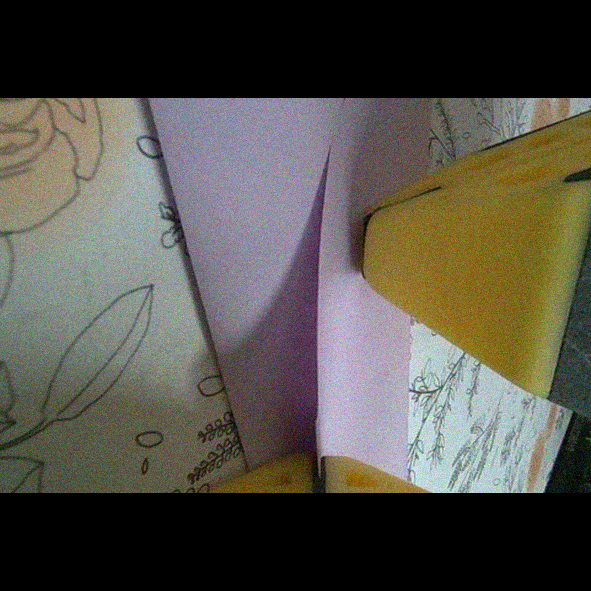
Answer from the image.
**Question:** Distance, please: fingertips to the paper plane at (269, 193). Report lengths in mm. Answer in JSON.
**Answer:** {"estimate_mm": 55}

